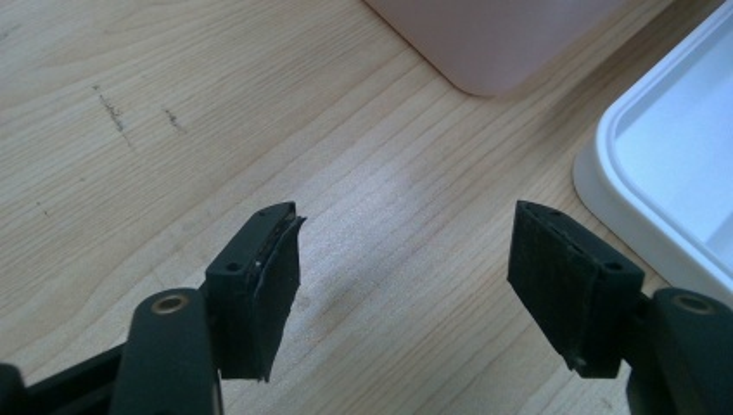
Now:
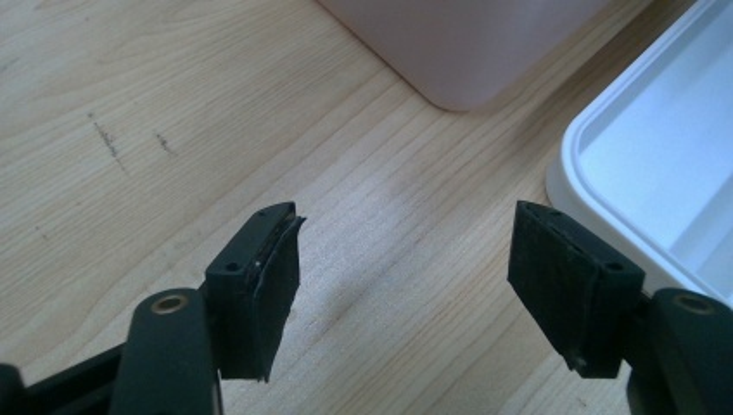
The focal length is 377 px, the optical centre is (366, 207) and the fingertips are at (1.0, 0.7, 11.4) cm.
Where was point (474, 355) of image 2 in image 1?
[496, 350]
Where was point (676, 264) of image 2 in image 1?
[711, 258]
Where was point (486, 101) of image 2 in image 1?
[513, 86]
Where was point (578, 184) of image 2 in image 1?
[612, 173]
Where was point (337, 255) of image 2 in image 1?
[354, 241]
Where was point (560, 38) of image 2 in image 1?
[594, 23]
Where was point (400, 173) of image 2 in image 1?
[421, 159]
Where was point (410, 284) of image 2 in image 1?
[430, 274]
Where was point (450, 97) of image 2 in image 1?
[475, 81]
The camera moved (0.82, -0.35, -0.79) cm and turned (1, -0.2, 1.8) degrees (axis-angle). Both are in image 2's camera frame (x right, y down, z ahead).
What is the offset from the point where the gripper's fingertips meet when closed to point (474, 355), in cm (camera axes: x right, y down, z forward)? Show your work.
In image 1: (496, 350)
Lens distortion: small
With the camera's turn undone = (496, 350) rotated by (-1, 0.2, -1.8) degrees = (503, 354)
Parallax in x = 503 − 474 = 29 px
Pixels from centre = 503 − 366 = 137 px
Depth = (focal length × move right − pixels from centre × move ahead) ÷ parallax = (377 × 0.82 − 137 × (-0.79)) ÷ 29 = (309.14 − (-108.23)) ÷ 29 = 417.37 ÷ 29 = 14.4 cm
Right of the camera = (x − centre x) × depth ÷ focal length = (474 − 366) × 14.4 ÷ 377 = 4.1 cm
Down from the camera = (y − centre y) × depth ÷ focal length = (355 − 207) × 14.4 ÷ 377 = 5.7 cm
From the fingertips = (right, down, depth) − fingertips = (4.1, 5.7, 14.4) − (1.0, 0.7, 11.4) = (3.1, 5.0, 3.0) cm
Would the fingertips close on that exact spot? no
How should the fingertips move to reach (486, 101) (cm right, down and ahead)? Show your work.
In image 1: (513, 86)
Lens distortion: small
With the camera's turn undone = (513, 86) rotated by (-1, 0.2, -1.8) degrees = (510, 89)
Parallax in x = 510 − 486 = 24 px
Pixels from centre = 510 − 366 = 144 px
Depth = (focal length × move right − pixels from centre × move ahead) ÷ parallax = (377 × 0.82 − 144 × (-0.79)) ÷ 24 = (309.14 − (-113.76)) ÷ 24 = 422.9 ÷ 24 = 17.6 cm
Right of the camera = (x − centre x) × depth ÷ focal length = (486 − 366) × 17.6 ÷ 377 = 5.6 cm
Down from the camera = (y − centre y) × depth ÷ focal length = (101 − 207) × 17.6 ÷ 377 = -4.9 cm
From the fingertips = (right, down, depth) − fingertips = (5.6, -4.9, 17.6) − (1.0, 0.7, 11.4) = (4.6, -5.6, 6.2) cm
Would the fingertips close on that exact spot? no
